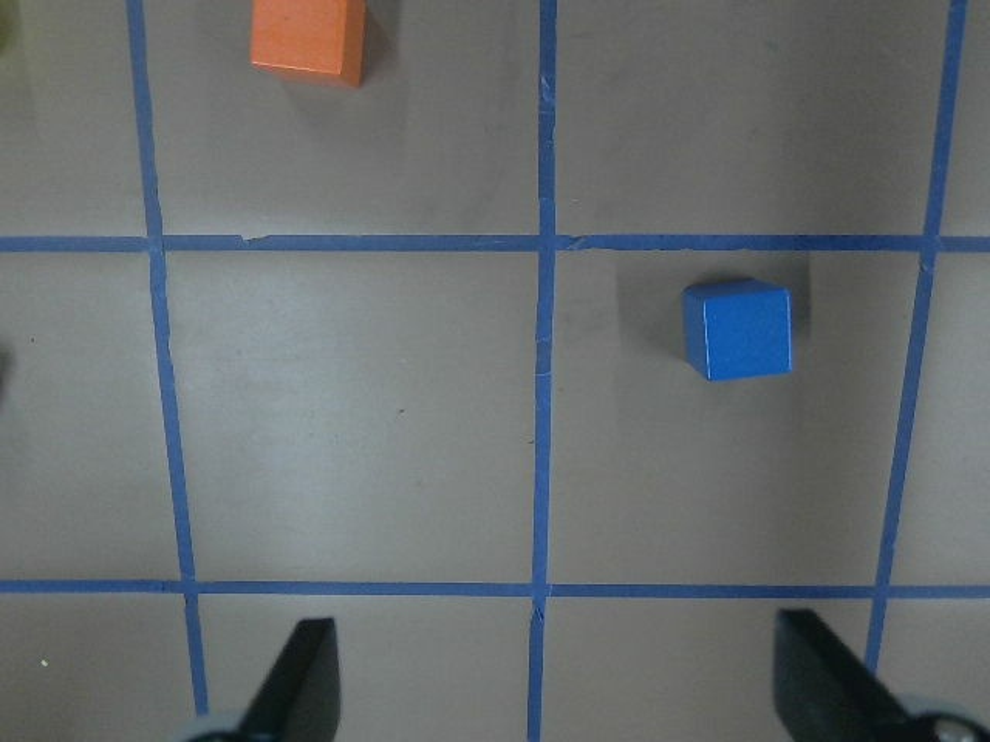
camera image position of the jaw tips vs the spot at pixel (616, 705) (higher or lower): Higher
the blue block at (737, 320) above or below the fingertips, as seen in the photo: Above
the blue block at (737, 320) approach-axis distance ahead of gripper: 259 millimetres
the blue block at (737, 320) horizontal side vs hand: Right
